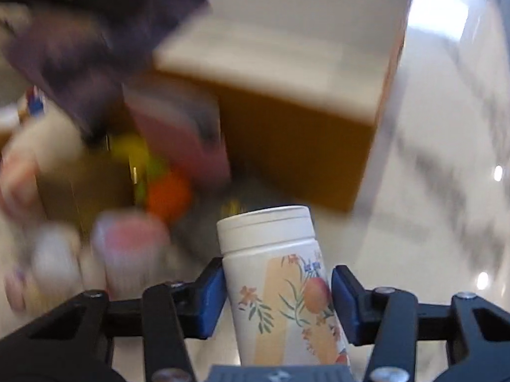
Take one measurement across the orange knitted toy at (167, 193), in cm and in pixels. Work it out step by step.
True span ≈ 3.7 cm
Opposite edges: (152, 180), (187, 211)
Span in the image = √((187 - 152)² + (211 - 180)²) = 47 px
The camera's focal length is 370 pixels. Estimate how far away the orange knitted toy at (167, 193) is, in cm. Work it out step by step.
Depth = focal length × true span / span in the image = 370 × 3.7 / 47 = 29.1 cm
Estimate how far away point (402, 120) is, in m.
0.37
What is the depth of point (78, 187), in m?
0.24
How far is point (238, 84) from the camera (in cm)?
22.5
